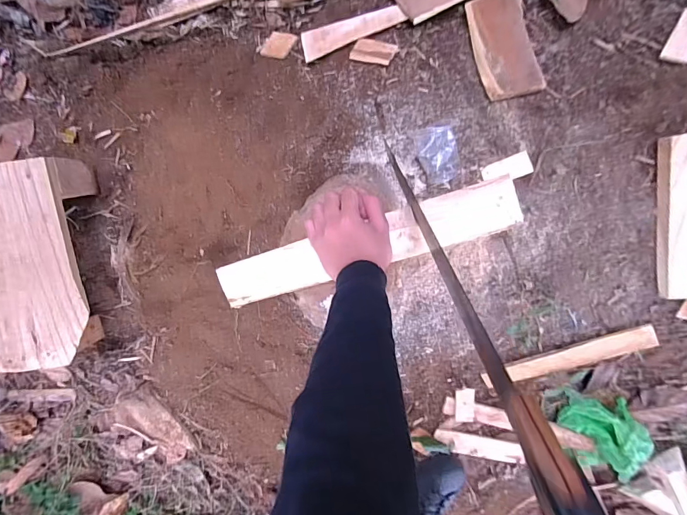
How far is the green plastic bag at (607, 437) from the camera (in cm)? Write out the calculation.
Edge pixels: (565, 389), (631, 479)
True size ≈ 22.1 cm
Apparent size = √((631 − 565)² + (479 − 389)²) = 112 px
Focal length ≈ 390 px
Depth = focal length × true size / apparent size = 390 × 22.1 / 112 = 77.0 cm
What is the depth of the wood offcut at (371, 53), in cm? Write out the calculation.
Edge pixels: (352, 48), (394, 55)
True size ≈ 7.5 cm
Apparent size = √((394 − 352)² + (55 − 48)²) = 43 px
Depth = focal length × true size / apparent size = 390 × 7.5 / 43 = 68.0 cm
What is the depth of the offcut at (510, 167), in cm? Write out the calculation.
Edge pixels: (482, 180), (531, 160)
True size ≈ 8.4 cm
Apparent size = √((531 − 482)² + (180 − 160)²) = 53 px
Depth = focal length × true size / apparent size = 390 × 8.4 / 53 = 61.8 cm
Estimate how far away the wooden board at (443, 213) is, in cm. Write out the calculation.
Edge pixels: (223, 291), (517, 198)
True size ≈ 40.9 cm
Apparent size = √((517 − 223)² + (291 − 198)²) = 308 px
Depth = focal length × true size / apparent size = 390 × 40.9 / 308 = 51.8 cm
